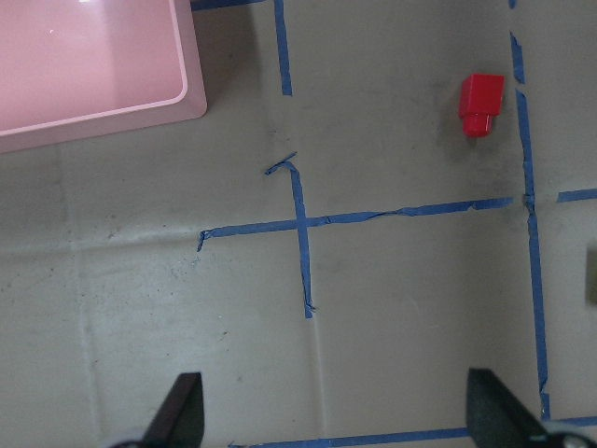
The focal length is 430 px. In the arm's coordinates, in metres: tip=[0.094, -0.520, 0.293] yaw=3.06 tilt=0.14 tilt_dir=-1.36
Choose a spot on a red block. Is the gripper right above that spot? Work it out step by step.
Red block: pixel (481, 93)
Spot straight below the gripper: (325, 285)
Error right in the image ~ 0.153 m
Error up in the image ~ 0.185 m
Image right, in the arm's axes = (cos(yaw), sin(yaw)) = (cos(3.06), sin(3.06)) = (-0.997, 0.082)
Image up, in the arm's axes = (-sin(yaw), cos(yaw)) = (-0.082, -0.997)
Move = error right * image right + error up * image up = 0.153 * (-0.997, 0.082) + 0.185 * (-0.082, -0.997) = (-0.168, -0.172) m
New position = tip + move = (0.094, -0.520) + (-0.168, -0.172) = (-0.074, -0.692) m
Length of the move = sqrt((-0.168)**2 + (-0.172)**2) = 0.240 m
Lined up (within 0.02 m)? 0.240 >= 0.02, so no
